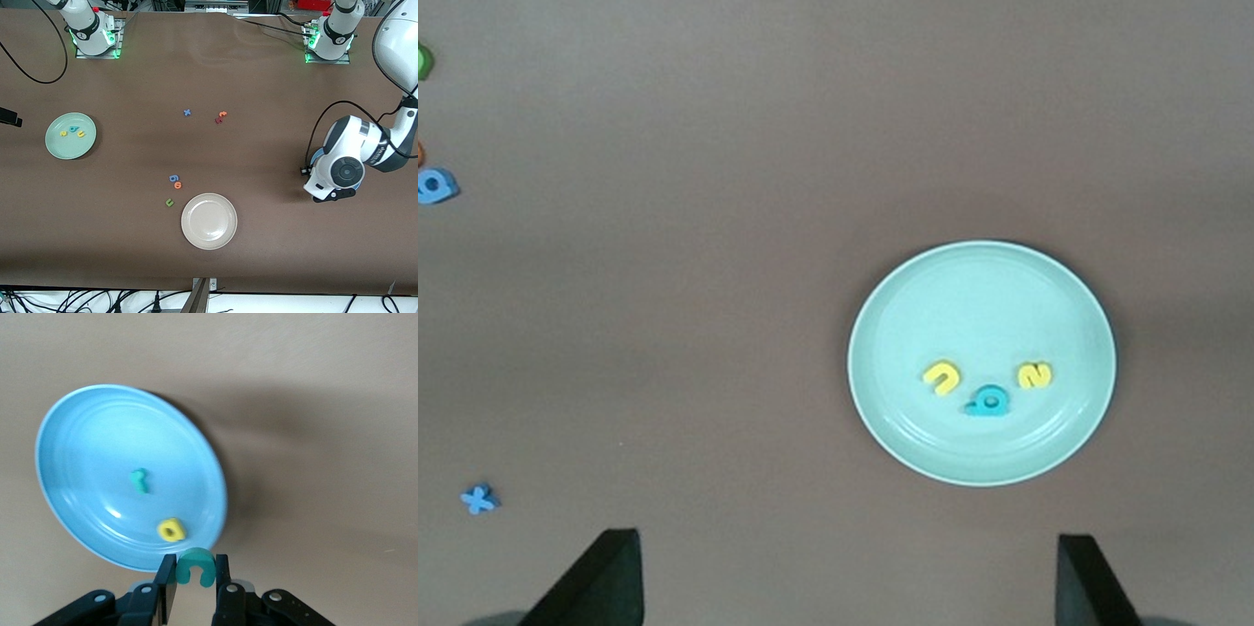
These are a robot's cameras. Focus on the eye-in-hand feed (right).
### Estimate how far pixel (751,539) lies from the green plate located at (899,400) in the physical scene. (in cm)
19.6

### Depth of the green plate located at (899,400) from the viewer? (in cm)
56.2

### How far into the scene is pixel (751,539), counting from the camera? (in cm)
63.9

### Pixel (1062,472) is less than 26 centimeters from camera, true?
no

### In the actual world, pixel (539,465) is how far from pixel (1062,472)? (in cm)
45.1

